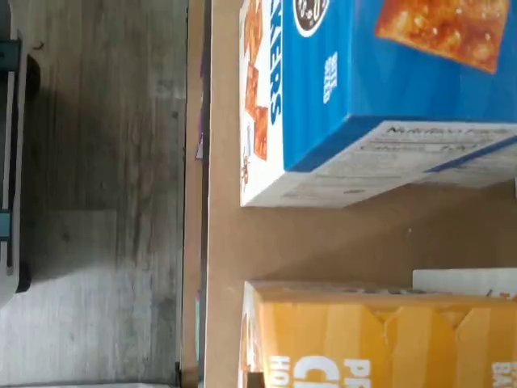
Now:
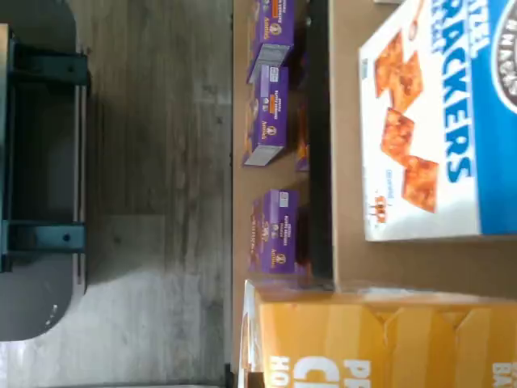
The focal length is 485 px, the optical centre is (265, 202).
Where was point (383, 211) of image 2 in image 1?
[246, 171]
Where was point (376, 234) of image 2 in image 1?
[244, 197]
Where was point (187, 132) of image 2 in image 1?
[141, 126]
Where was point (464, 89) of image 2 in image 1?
[279, 23]
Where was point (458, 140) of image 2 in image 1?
[275, 78]
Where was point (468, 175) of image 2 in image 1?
[279, 112]
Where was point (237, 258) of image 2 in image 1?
[189, 253]
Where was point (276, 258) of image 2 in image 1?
hidden
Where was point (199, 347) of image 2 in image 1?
[149, 345]
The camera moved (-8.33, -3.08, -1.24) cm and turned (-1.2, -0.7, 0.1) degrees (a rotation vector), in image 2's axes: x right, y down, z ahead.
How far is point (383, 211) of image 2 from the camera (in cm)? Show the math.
In image 1: (246, 171)
Lens distortion: small
Corrected for the turn = (246, 171) rotated by (1.2, 0.7, -0.1) degrees = (252, 161)
Disparity in x = 252 − 383 = -131 px
Pixels from centre = 252 − 265 = -13 px
Depth = (focal length × move right − pixels from centre × move ahead) ÷ disparity = (485 × (-8.33) − (-13) × (-1.24)) ÷ (-131) = (-4040.05 − 16.12) ÷ (-131) = -4056.17 ÷ (-131) = 31.0 cm
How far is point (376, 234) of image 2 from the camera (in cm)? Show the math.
In image 1: (244, 197)
Lens distortion: small
Corrected for the turn = (244, 197) rotated by (1.2, 0.7, -0.1) degrees = (250, 187)
Disparity in x = 250 − 376 = -126 px
Pixels from centre = 250 − 265 = -15 px
Depth = (focal length × move right − pixels from centre × move ahead) ÷ disparity = (485 × (-8.33) − (-15) × (-1.24)) ÷ (-126) = (-4040.05 − 18.6) ÷ (-126) = -4058.65 ÷ (-126) = 32.2 cm
